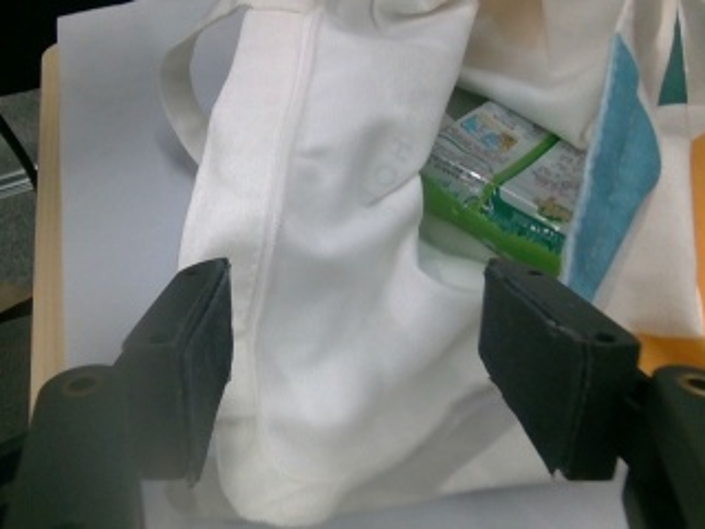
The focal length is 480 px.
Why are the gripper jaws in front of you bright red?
The gripper jaws aren't bright red; they are black.
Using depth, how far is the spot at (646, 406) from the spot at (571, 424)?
Approximately 1.1 cm.
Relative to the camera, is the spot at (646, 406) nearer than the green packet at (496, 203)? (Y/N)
Y
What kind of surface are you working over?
A white tabletop with a light wooden edge
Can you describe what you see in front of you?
A white fabric bag with a strap lies on a white surface, with blue, orange and dark green patches on the fabric at the right. A shiny packet with green on it shows through the bag's opening. Two black gripper jaws reach in from the left and right.
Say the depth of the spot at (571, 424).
7.6 cm or so.
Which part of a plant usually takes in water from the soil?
The roots
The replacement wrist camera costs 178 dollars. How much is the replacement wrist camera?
178 dollars
